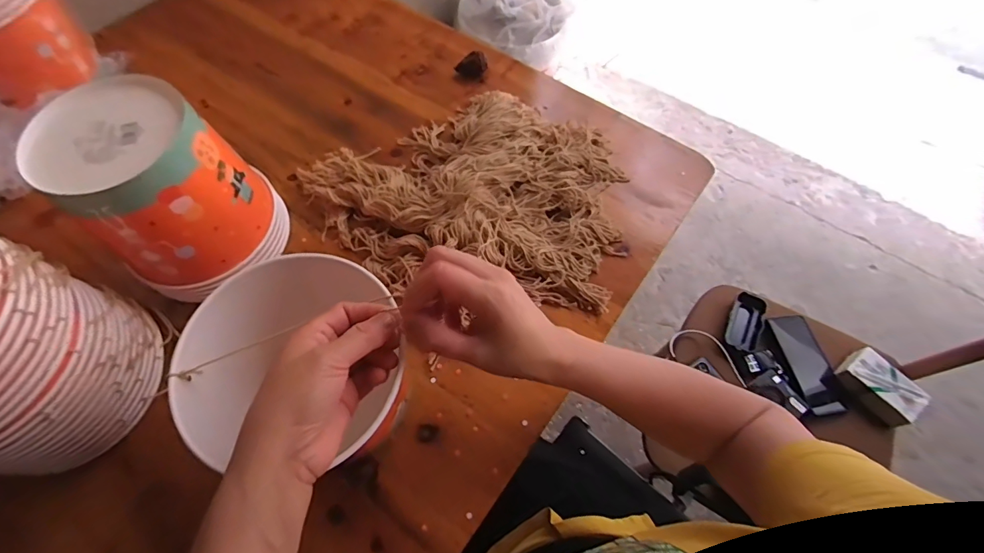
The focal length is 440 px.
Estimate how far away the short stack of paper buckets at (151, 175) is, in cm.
43.7
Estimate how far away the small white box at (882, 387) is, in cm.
71.6
